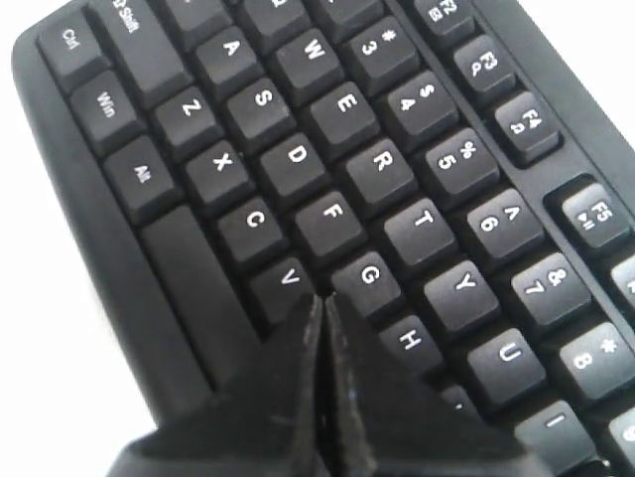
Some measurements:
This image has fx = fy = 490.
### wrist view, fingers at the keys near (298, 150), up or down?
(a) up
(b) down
(a) up

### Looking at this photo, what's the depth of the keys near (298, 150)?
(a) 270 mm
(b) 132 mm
(b) 132 mm

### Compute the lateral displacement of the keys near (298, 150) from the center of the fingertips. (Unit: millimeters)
Left by 6 mm.

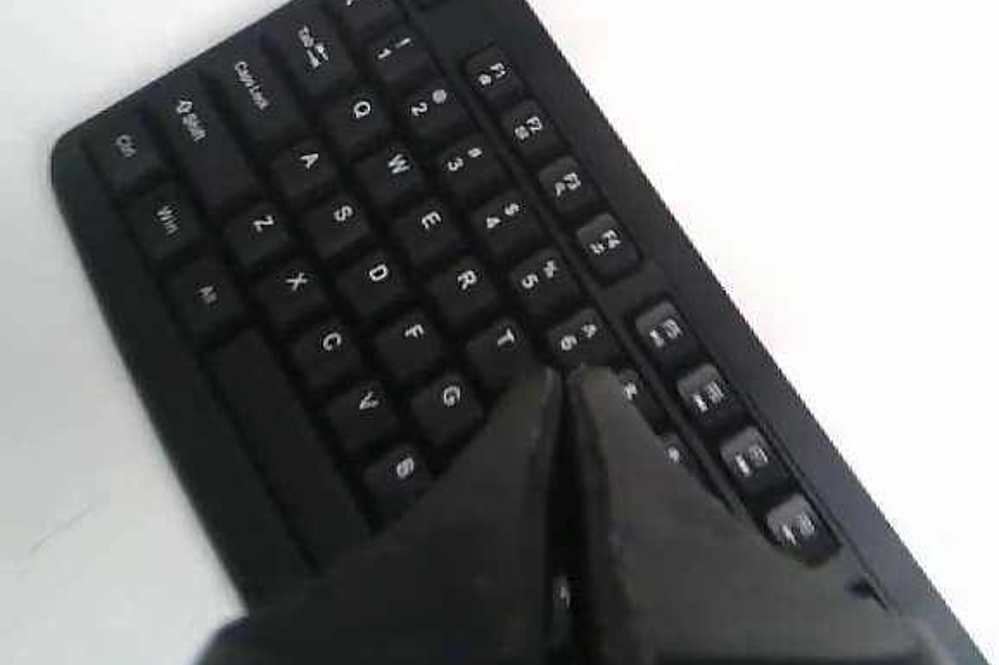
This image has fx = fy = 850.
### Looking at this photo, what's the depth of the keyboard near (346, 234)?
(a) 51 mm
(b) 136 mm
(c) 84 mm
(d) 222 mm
(d) 222 mm

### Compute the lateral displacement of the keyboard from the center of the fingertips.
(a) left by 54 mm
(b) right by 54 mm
(a) left by 54 mm

